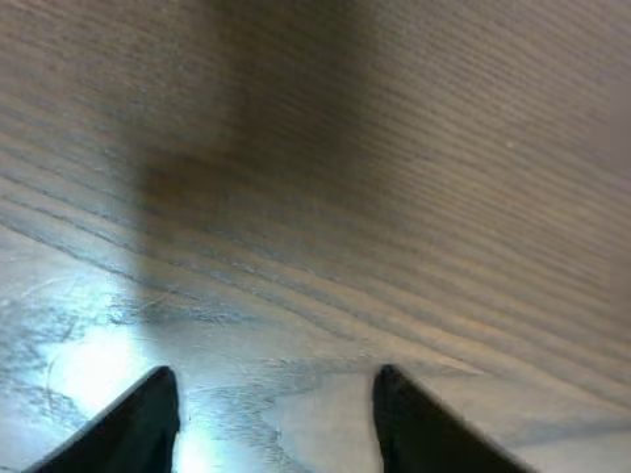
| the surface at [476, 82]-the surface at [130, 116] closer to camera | surface at [130, 116] |
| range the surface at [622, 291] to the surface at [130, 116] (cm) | 23.1 |
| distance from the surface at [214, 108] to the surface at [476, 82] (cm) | 10.7 |
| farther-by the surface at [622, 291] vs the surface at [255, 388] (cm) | 5.0 |
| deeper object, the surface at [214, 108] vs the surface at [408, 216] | surface at [408, 216] |
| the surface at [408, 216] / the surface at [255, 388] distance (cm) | 9.1 |
